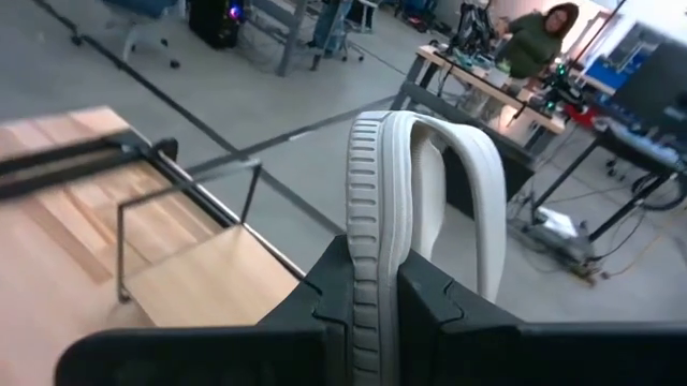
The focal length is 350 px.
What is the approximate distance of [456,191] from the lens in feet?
9.46

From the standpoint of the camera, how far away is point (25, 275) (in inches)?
17.65

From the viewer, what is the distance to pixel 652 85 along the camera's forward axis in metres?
2.36

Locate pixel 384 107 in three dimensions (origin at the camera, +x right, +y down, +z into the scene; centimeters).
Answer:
(47.3, -89.1, 381.7)

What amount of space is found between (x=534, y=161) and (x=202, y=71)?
2.69 m

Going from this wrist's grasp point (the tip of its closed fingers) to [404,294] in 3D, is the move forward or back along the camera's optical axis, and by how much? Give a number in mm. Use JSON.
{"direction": "back", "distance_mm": 33}

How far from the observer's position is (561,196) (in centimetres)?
365.9

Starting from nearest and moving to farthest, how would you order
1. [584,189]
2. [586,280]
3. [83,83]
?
[83,83]
[586,280]
[584,189]

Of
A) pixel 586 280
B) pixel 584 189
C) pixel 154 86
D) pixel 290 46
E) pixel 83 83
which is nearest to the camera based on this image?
pixel 83 83

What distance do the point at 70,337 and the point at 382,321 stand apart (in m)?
0.49

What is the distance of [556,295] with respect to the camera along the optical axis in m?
2.45

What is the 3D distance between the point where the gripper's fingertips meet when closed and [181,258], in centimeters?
46.8

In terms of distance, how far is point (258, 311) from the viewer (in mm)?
486

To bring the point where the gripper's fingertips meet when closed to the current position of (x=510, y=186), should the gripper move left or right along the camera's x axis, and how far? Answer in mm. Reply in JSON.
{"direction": "right", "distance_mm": 1229}

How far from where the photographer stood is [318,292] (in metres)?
0.07

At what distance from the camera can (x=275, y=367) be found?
34mm

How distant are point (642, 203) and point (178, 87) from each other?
3534mm

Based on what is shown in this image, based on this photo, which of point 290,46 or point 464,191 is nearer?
point 464,191

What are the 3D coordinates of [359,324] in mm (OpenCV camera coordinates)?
(4, 32, 84)

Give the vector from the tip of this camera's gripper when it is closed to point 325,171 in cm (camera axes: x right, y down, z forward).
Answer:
(-12.1, -14.8, 235.4)

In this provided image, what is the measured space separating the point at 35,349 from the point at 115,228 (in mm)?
192

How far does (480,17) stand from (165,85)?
100.88 inches

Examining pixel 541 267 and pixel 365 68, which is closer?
pixel 541 267

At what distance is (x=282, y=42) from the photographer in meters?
3.42

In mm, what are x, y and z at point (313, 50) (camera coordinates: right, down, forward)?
(-296, -1494, 3764)

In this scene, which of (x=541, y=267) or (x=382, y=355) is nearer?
(x=382, y=355)

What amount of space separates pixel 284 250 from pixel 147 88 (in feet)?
5.08
